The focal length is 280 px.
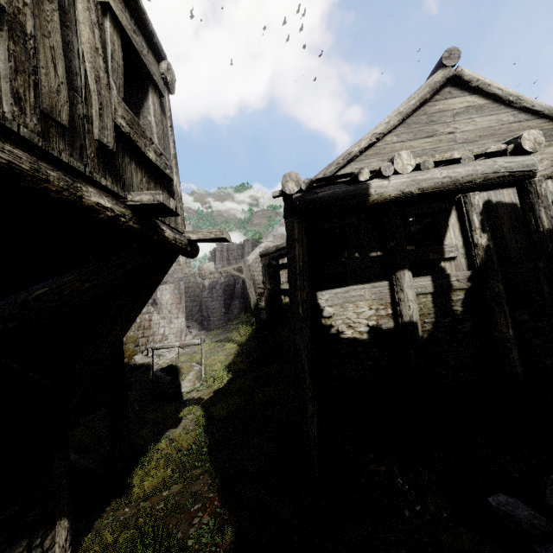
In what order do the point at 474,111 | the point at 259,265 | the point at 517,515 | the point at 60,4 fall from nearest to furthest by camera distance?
the point at 60,4 → the point at 517,515 → the point at 474,111 → the point at 259,265

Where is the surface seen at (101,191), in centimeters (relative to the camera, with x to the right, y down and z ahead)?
(-144, -70, 227)

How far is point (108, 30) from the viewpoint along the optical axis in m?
2.73

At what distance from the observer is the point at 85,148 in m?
2.22

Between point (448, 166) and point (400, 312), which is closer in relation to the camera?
point (448, 166)

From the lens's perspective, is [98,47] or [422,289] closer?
[98,47]

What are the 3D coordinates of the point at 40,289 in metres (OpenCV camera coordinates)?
(-2.17, 0.12, 2.53)

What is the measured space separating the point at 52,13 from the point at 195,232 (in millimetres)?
2479

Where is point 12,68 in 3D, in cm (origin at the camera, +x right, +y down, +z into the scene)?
(-151, -119, 158)

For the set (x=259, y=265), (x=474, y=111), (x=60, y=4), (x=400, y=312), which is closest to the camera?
(x=60, y=4)

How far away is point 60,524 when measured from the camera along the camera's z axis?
4.12 meters

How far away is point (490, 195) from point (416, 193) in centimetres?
358

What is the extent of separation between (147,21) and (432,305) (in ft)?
25.7

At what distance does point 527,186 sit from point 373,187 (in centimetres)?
281

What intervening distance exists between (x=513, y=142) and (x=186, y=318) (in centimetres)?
2667

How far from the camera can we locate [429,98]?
24.1ft

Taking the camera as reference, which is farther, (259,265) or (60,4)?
(259,265)

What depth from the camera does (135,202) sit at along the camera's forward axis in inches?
101

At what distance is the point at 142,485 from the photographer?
5.91 m

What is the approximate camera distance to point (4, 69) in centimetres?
155

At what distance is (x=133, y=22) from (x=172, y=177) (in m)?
1.86

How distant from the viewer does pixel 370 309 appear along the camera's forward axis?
23.6ft

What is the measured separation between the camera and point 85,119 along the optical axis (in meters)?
2.26
